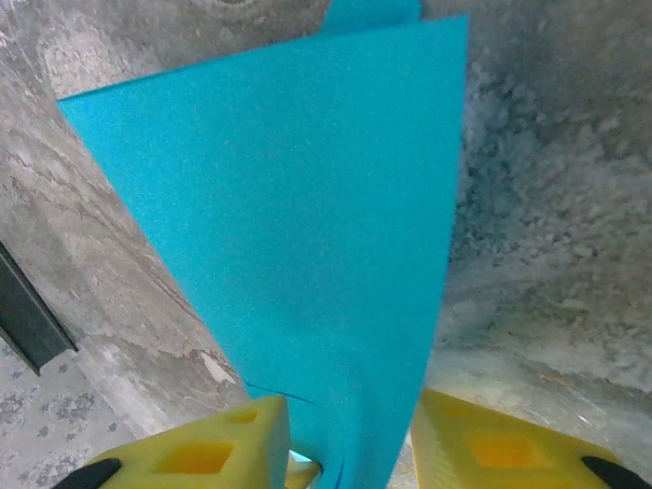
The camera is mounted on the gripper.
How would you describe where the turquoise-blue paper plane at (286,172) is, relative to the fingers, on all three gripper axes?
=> left: 1.2 cm, up: 5.3 cm and forward: 0.3 cm
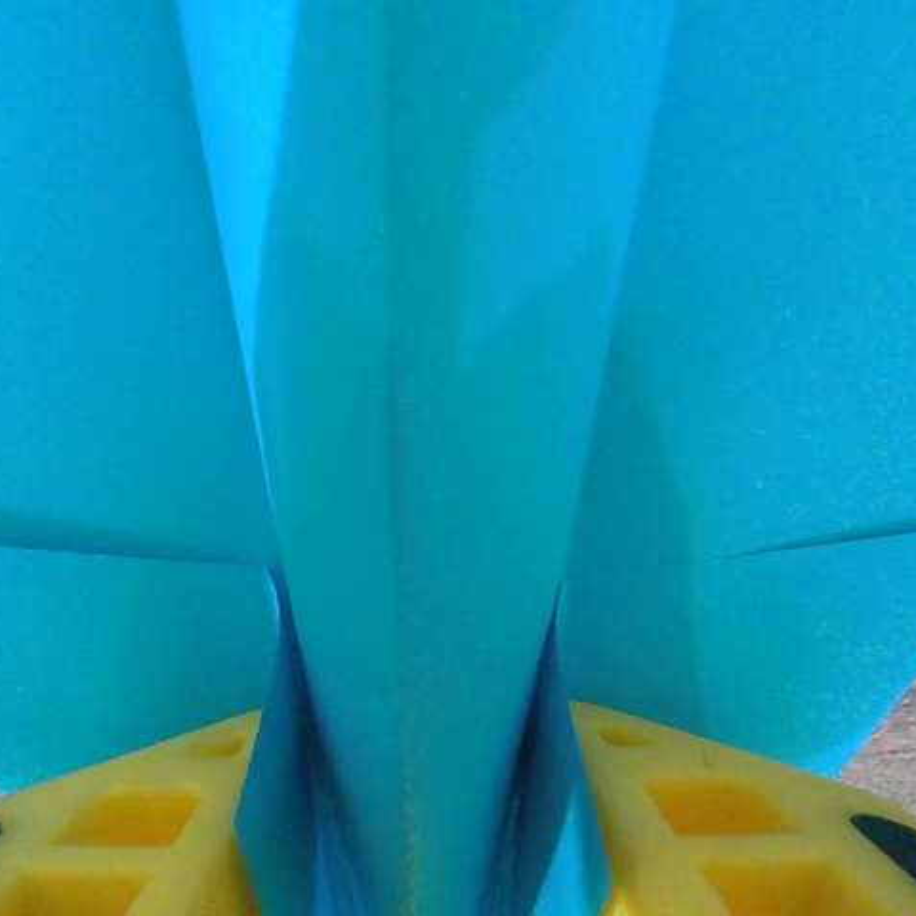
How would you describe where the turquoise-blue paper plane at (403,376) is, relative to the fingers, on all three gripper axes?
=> left: 0.2 cm, up: 4.6 cm and forward: 0.5 cm
